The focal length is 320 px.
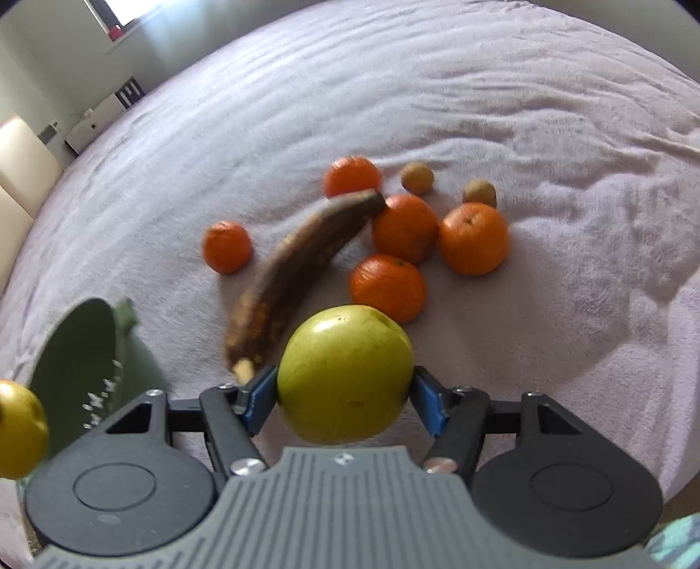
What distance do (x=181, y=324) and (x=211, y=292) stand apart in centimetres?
4.1

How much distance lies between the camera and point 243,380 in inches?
7.25

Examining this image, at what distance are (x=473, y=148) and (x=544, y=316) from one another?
166 millimetres

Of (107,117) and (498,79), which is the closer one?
(498,79)

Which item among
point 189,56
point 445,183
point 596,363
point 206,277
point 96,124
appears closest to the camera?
point 596,363

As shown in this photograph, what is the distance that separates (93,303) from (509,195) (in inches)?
14.10

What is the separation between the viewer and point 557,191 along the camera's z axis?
0.212 meters

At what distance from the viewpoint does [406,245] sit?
0.670 ft

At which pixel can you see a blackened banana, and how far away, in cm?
[302, 272], 22.4 cm

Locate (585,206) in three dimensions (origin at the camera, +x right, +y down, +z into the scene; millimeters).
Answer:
(186, -69, 198)

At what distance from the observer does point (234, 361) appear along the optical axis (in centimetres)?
20.3

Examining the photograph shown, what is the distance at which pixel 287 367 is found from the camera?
11.8 centimetres

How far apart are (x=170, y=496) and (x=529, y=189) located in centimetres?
27.6

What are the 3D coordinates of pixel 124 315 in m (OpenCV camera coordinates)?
(-0.156, 0.014, 0.194)

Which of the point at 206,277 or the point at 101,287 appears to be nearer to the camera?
the point at 206,277

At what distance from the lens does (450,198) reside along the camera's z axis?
0.238 metres

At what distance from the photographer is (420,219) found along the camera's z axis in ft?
0.663

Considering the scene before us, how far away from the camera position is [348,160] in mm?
248

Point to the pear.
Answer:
[18,429]

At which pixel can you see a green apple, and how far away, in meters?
(346,372), 0.110 meters
